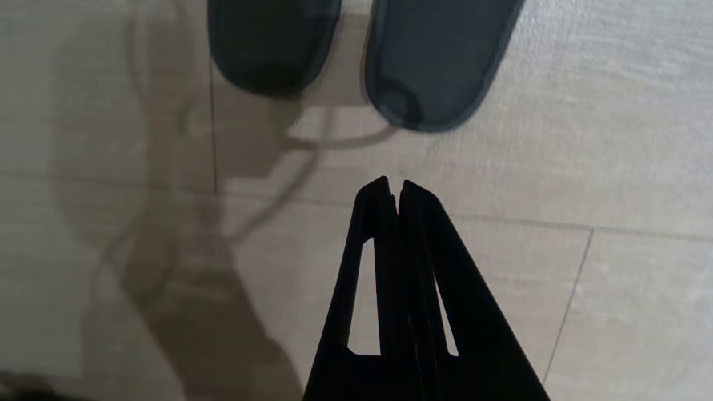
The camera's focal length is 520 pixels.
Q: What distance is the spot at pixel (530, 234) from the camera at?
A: I'd say 15 inches.
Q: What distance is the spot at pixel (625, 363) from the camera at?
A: I'd say 17 inches.
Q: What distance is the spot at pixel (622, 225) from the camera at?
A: I'd say 15 inches.
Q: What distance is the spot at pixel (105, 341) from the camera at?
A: I'd say 18 inches.
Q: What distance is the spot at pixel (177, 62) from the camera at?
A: I'd say 14 inches.
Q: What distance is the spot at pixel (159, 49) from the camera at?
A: I'd say 14 inches.
